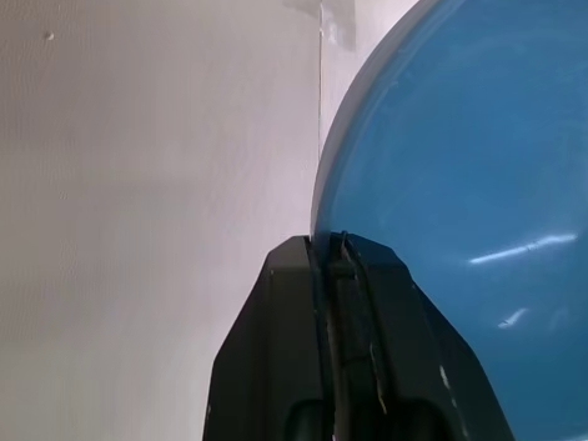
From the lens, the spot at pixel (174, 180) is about 17.1 centimeters away.
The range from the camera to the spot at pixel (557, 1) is 10.6 centimeters.
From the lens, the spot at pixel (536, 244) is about 14.3 centimeters away.
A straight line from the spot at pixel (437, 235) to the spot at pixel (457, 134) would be 2.8 centimeters long.
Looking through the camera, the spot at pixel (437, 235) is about 13.4 centimeters away.
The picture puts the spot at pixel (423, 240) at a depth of 13.3 centimeters.
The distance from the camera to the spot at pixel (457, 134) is 12.0 centimeters.
